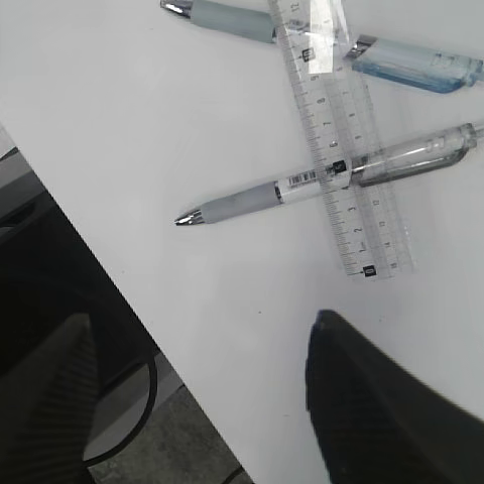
the blue-barrel pen located at (x=413, y=65) depth along approach from the fingertips	11.3 centimetres
the blue-barrel pen located at (x=413, y=65) in-plane gripper correction	right by 9.1 centimetres / up by 4.7 centimetres
